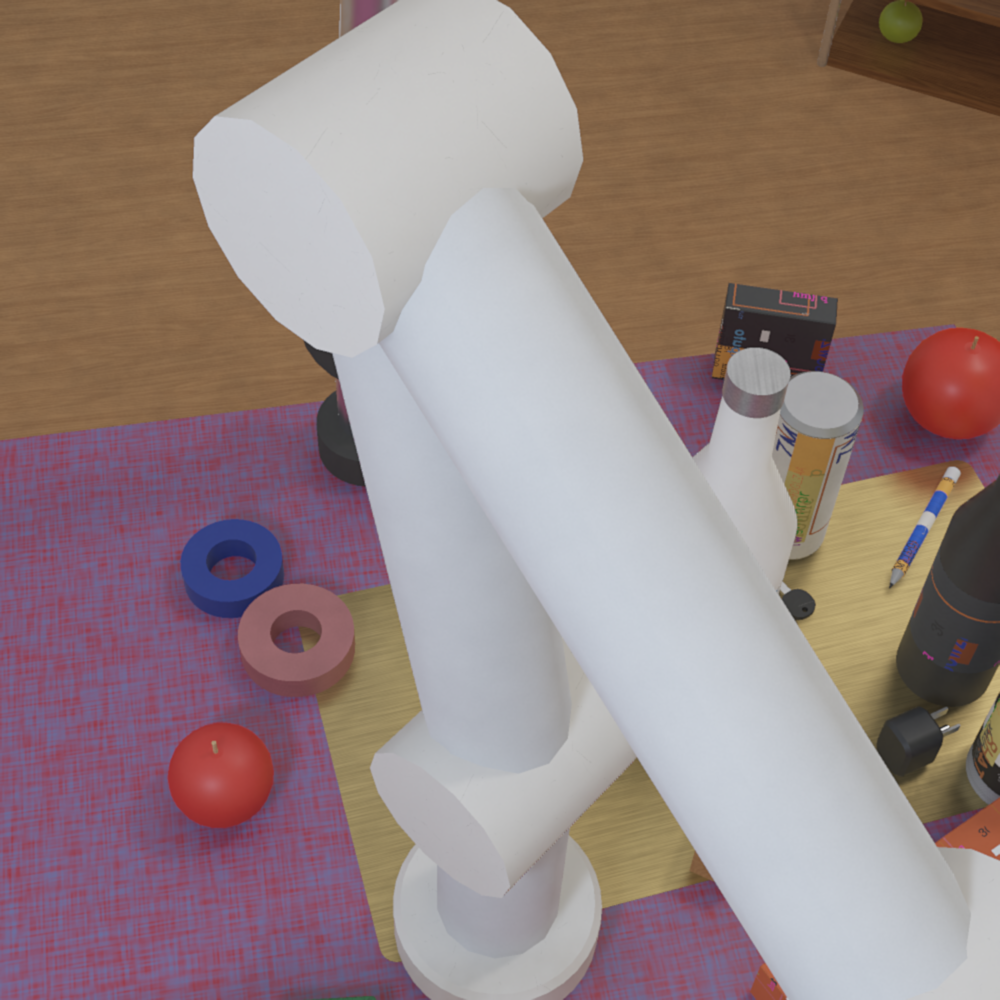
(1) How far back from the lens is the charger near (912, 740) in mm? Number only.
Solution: 966
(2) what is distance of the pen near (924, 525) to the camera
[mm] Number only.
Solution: 1096
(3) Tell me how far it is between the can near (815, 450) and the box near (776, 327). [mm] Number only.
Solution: 165
